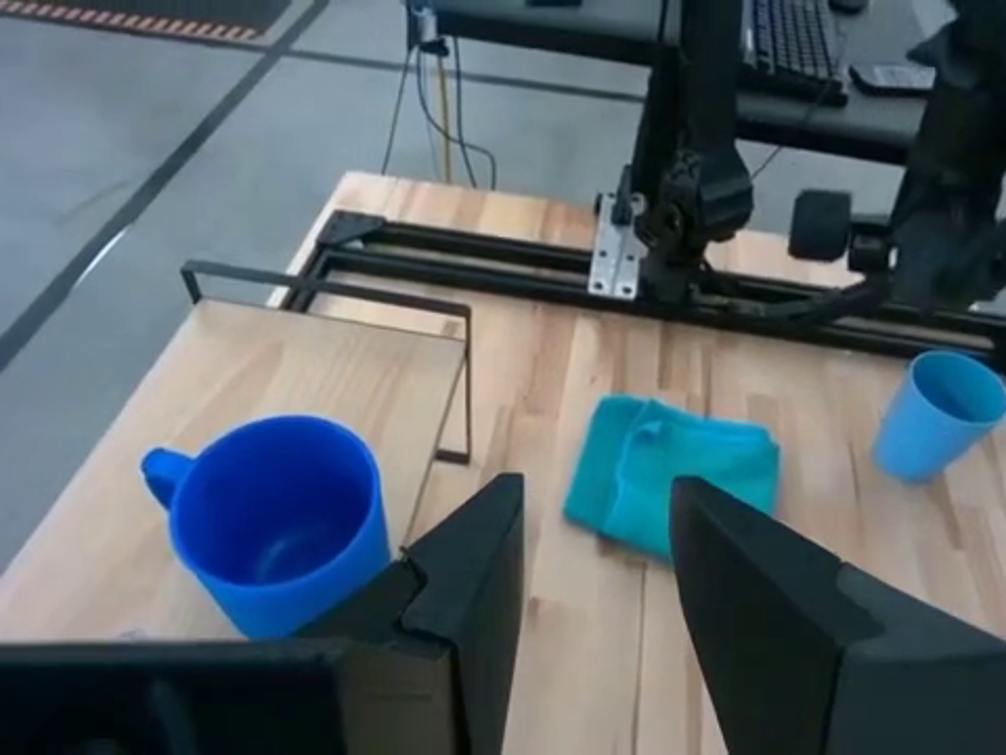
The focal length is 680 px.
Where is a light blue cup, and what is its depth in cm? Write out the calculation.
Pixel: (963, 407)
Opposite edges: (912, 480), (972, 360)
Apparent span = sqrt((972 - 912)**2 + (480 - 360)**2) = 134 px
Actual span ~ 11.4 cm
Depth = focal length * actual span / apparent span = 680 * 11.4 / 134 = 57.9 cm
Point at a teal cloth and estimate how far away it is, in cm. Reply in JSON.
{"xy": [650, 443], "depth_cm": 59.4}
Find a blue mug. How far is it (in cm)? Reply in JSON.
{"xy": [273, 502], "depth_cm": 33.7}
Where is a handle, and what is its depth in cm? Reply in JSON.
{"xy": [166, 464], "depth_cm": 30.9}
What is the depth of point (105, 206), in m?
2.15
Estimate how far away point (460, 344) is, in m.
0.47
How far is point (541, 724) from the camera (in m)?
0.46
